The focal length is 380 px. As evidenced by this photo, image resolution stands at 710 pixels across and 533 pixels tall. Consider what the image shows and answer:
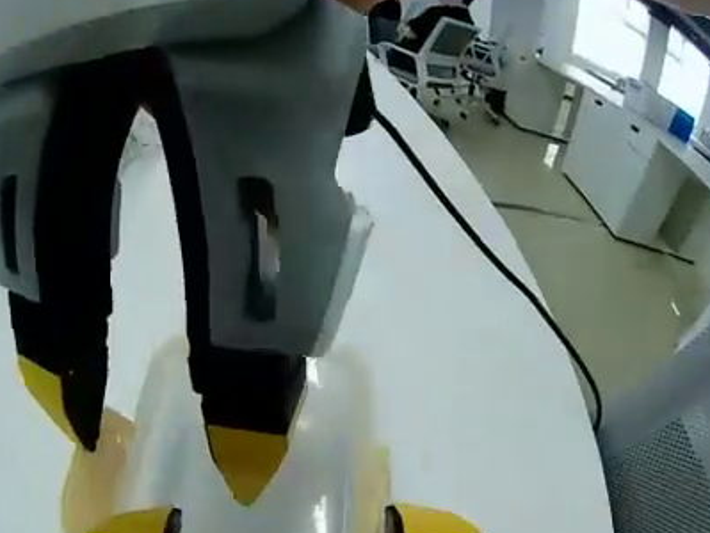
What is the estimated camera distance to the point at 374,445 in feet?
0.71

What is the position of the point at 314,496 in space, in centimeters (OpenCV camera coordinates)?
(-2.1, 13.2, 18.8)

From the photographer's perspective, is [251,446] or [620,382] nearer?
[251,446]

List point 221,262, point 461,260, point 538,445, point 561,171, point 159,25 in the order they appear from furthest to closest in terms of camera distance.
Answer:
point 561,171, point 461,260, point 538,445, point 221,262, point 159,25

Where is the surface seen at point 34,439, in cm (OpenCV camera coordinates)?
(-23.2, 11.7, 17.8)

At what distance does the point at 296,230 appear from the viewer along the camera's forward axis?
64 mm

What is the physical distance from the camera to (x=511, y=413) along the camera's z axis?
0.24m

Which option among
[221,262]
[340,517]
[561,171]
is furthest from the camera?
[561,171]

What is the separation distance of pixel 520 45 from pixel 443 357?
3611mm

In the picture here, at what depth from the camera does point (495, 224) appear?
1.344ft

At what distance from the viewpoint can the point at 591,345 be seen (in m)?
1.38

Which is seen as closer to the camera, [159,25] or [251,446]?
[159,25]

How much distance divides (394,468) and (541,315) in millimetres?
198

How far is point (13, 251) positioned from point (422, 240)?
34.3 centimetres

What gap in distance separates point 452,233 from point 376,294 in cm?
12.8

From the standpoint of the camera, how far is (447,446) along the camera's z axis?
219 mm

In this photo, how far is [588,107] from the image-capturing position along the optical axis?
2163 mm

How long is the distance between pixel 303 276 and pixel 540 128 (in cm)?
384.3

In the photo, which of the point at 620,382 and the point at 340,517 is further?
the point at 620,382

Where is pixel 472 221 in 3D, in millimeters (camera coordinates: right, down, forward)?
(132, -54, 408)

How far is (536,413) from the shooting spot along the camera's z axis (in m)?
0.24

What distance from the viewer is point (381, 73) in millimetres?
886
